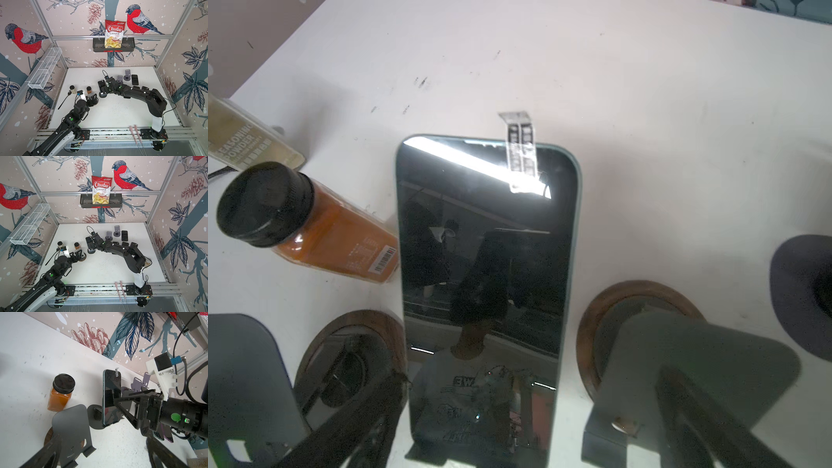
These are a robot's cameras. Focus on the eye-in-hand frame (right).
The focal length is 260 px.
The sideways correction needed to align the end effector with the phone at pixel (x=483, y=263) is 1.8 cm to the left.
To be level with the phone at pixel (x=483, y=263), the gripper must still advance 2.6 cm.
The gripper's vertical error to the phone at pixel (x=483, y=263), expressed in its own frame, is 3.0 cm up.
